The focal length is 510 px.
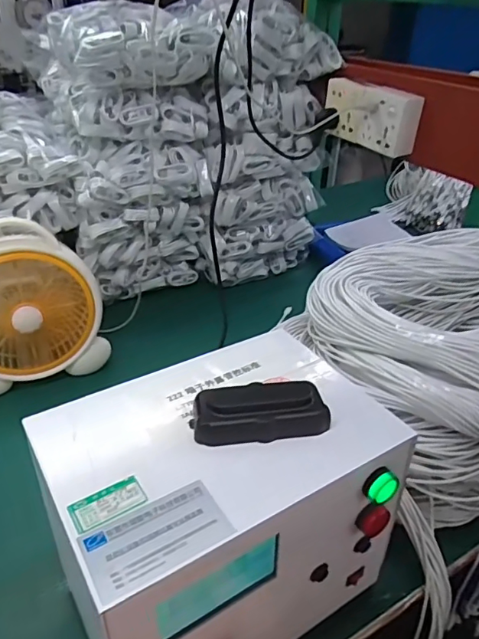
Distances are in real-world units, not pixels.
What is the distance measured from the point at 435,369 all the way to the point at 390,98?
1.475ft

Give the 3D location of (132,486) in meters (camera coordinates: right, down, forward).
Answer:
(-0.075, 0.118, 0.357)

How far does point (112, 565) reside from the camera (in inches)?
12.12

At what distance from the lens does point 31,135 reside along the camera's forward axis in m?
0.780

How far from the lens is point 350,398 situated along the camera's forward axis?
0.433 m

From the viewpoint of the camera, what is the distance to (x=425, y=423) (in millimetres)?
510

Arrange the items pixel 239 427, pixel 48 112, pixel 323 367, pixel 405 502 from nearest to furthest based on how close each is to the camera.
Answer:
pixel 239 427, pixel 323 367, pixel 405 502, pixel 48 112

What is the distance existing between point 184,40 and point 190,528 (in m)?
0.738

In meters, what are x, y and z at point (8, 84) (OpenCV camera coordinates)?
(-0.965, -0.981, 2.113)

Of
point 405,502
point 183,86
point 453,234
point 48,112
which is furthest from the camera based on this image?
point 48,112

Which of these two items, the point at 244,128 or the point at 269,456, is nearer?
the point at 269,456

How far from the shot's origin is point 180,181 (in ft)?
2.839

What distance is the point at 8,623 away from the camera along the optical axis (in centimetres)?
50.2

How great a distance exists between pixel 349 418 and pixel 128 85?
0.637m

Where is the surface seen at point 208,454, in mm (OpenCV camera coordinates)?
(-23, 102, 383)

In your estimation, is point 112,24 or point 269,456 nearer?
point 269,456

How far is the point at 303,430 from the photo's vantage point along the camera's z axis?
0.397 metres

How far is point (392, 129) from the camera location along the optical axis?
0.766 m

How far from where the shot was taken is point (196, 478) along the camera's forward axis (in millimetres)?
364

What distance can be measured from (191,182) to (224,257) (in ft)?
0.549

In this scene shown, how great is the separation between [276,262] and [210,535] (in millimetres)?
792

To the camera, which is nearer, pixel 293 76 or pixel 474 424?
pixel 474 424

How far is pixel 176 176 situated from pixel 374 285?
0.409 meters
